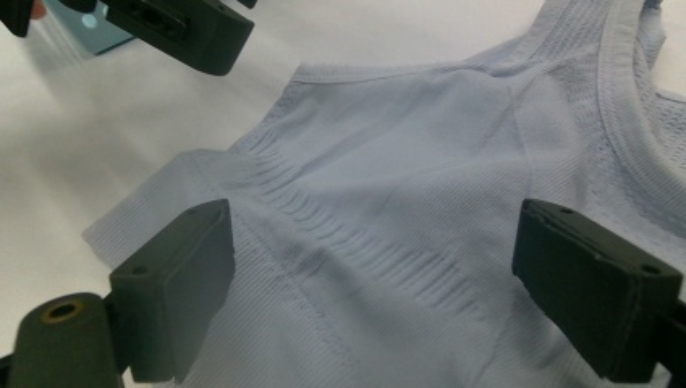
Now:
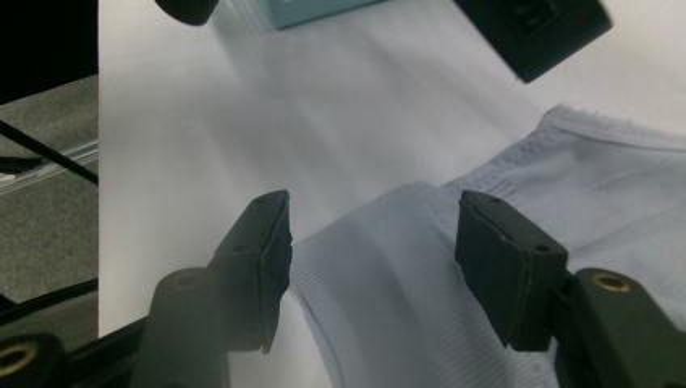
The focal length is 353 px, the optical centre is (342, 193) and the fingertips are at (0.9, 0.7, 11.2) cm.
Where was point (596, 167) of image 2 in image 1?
[331, 104]
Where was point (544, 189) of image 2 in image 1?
[298, 131]
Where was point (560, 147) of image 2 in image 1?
[304, 96]
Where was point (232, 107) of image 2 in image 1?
[53, 133]
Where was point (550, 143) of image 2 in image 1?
[295, 94]
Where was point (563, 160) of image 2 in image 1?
[309, 105]
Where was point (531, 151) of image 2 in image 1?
[285, 104]
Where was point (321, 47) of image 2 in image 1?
[134, 65]
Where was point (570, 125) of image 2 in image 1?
[307, 77]
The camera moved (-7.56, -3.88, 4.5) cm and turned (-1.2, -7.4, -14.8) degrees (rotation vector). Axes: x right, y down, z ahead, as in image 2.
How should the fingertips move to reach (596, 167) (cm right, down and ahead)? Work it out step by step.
In image 1: (331, 104)
Lens distortion: small
Corrected for the turn = (331, 104) rotated by (1.2, 7.4, 14.8) degrees = (401, 101)
Parallax in x = 401 - 596 = -195 px
Pixels from centre = 401 - 342 = 59 px
Depth = (focal length × move right - pixels from centre × move ahead) / parallax = (353 × (-7.56) - 59 × 4.5) / (-195) = (-2668.68 - 265.5) / (-195) = -2934.18 / (-195) = 15.0 cm
Right of the camera = (x - centre x) × depth / focal length = (596 - 342) × 15.0 / 353 = 10.8 cm
Down from the camera = (y - centre y) × depth / focal length = (167 - 193) × 15.0 / 353 = -1.1 cm
From the fingertips = (right, down, depth) - fingertips = (10.8, -1.1, 15.0) - (0.9, 0.7, 11.2) = (9.9, -1.8, 3.8) cm
Between the fingers? no
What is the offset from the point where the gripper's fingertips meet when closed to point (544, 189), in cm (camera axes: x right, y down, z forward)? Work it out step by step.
In image 1: (298, 131)
Lens distortion: small
Corrected for the turn = (298, 131) rotated by (1.2, 7.4, 14.8) degrees = (361, 120)
Parallax in x = 361 - 544 = -183 px
Pixels from centre = 361 - 342 = 19 px
Depth = (focal length × move right - pixels from centre × move ahead) / parallax = (353 × (-7.56) - 19 × 4.5) / (-183) = (-2668.68 - 85.5) / (-183) = -2754.18 / (-183) = 15.1 cm
Right of the camera = (x - centre x) × depth / focal length = (544 - 342) × 15.1 / 353 = 8.6 cm
Down from the camera = (y - centre y) × depth / focal length = (189 - 193) × 15.1 / 353 = -0.2 cm
From the fingertips = (right, down, depth) - fingertips = (8.6, -0.2, 15.1) - (0.9, 0.7, 11.2) = (7.7, -0.9, 3.9) cm
Between the fingers? no
